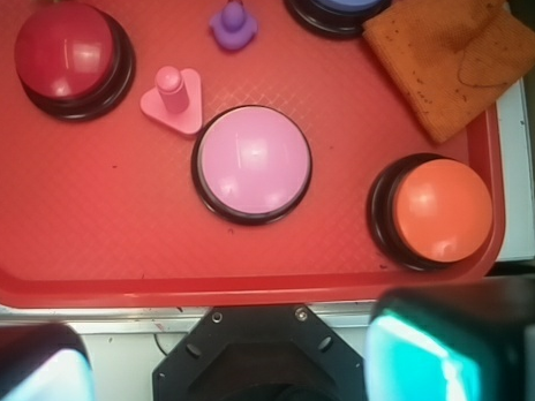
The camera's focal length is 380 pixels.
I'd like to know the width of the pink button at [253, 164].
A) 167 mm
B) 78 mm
B) 78 mm
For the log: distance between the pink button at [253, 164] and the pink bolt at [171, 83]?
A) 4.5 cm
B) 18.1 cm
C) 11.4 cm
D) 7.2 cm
D) 7.2 cm
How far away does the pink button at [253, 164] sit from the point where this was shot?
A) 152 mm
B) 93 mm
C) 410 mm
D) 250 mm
D) 250 mm
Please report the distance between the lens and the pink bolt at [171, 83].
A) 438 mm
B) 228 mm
B) 228 mm
